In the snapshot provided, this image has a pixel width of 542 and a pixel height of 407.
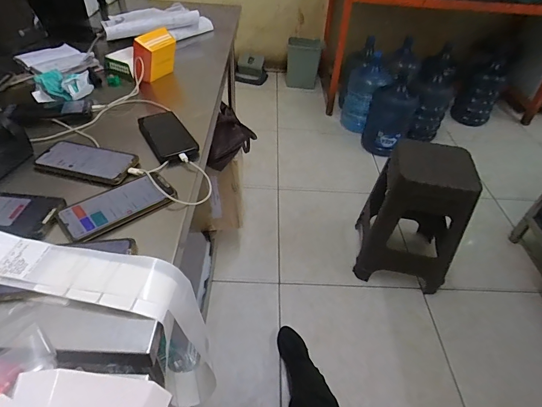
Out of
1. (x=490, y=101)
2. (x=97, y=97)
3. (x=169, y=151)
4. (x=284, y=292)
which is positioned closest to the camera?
(x=169, y=151)

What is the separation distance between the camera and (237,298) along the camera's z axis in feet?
4.510

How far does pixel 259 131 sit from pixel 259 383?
1.438 meters

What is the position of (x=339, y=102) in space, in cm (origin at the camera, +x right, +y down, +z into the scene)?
(52.0, -76.3, 258.5)

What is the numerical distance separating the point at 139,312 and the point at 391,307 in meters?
1.139

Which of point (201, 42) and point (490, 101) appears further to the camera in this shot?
point (490, 101)

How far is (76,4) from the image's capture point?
1.185 meters

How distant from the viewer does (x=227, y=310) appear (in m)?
1.332

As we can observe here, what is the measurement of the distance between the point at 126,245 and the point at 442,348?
120.8cm

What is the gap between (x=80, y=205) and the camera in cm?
54.4

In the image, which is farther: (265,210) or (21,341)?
(265,210)

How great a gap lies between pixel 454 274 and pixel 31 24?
1896mm

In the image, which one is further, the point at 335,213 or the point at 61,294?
the point at 335,213

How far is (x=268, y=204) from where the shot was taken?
169.1cm

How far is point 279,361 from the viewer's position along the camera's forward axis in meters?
1.186

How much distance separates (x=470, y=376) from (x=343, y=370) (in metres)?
0.423

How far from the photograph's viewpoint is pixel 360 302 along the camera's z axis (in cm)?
134.4

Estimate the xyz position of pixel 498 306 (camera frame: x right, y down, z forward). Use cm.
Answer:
(88.4, 39.9, 132.9)

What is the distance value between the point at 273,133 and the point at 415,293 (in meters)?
1.355

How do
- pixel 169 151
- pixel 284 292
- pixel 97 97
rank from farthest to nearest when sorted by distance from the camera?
pixel 284 292, pixel 97 97, pixel 169 151

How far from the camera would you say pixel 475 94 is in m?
2.395

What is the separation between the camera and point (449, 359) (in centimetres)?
120.6

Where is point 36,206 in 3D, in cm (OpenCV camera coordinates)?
(-36.7, 0.4, 53.6)
